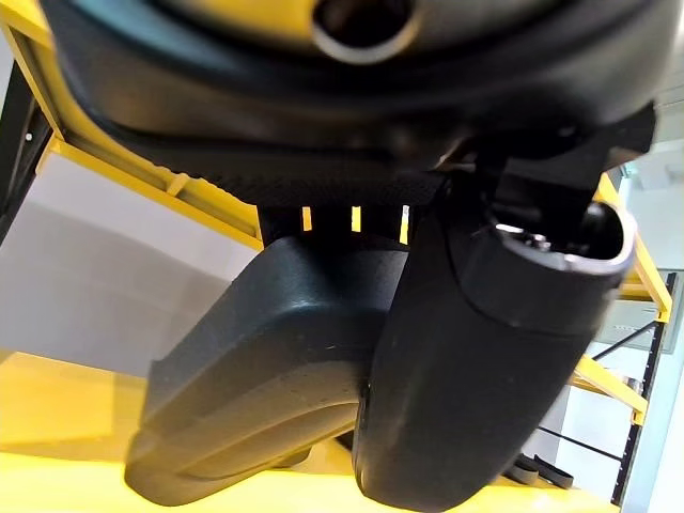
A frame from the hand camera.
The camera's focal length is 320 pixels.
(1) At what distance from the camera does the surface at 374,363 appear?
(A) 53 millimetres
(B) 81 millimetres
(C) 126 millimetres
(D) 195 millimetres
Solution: (B)
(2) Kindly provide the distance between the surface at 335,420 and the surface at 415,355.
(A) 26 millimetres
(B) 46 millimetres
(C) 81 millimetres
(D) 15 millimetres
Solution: (C)
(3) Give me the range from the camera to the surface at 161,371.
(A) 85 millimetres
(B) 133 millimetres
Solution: (B)
